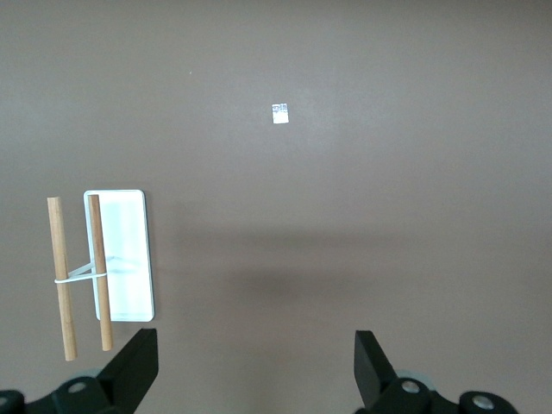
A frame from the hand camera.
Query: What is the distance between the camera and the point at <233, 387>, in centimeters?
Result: Close to 61.9 centimeters.
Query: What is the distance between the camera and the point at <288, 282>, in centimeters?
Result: Close to 58.4 centimeters.
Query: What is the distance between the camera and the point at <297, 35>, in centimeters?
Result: Close to 52.6 centimeters.
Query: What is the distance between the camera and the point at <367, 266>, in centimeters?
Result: Close to 57.2 centimeters.
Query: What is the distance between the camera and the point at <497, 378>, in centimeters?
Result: Close to 58.5 centimeters.
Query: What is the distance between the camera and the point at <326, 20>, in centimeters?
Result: Close to 52.0 centimeters.
